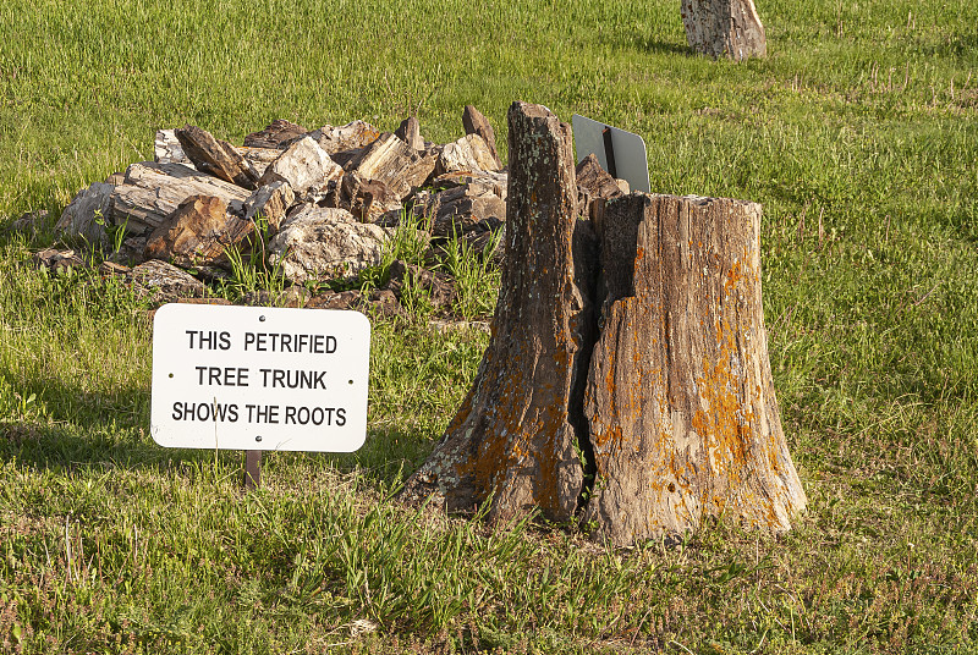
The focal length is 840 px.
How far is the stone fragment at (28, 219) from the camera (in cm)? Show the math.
Edge pixels: (9, 226), (48, 220)
Actual span ≈ 29.7 cm
Apparent span = √((48 − 9)² + (226 − 220)²) = 39 px
Distance = focal length × actual span ÷ apparent span = 840 × 29.7 ÷ 39 = 639.7 cm
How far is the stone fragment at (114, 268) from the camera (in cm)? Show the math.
Edge pixels: (99, 267), (130, 270)
Actual span ≈ 20.6 cm
Apparent span = √((130 − 99)² + (270 − 267)²) = 31 px
Distance = focal length × actual span ÷ apparent span = 840 × 20.6 ÷ 31 = 558.2 cm
